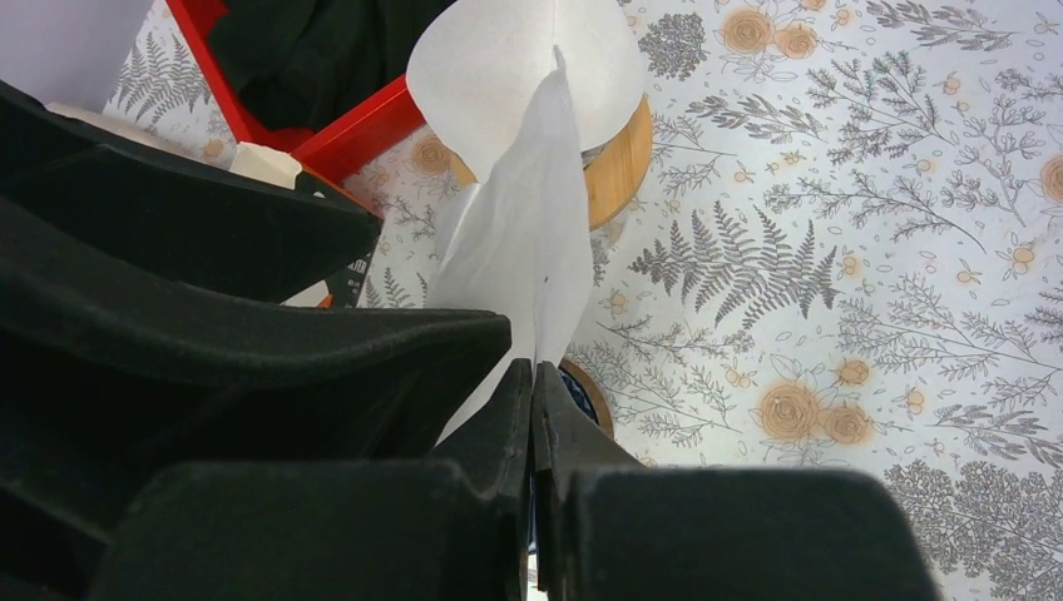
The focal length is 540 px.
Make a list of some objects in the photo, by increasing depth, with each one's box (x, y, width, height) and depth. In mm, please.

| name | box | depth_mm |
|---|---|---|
| round wooden board | [451, 96, 202, 133] | 306 |
| red box | [168, 0, 257, 185] | 444 |
| dark green cloth | [208, 0, 247, 131] | 458 |

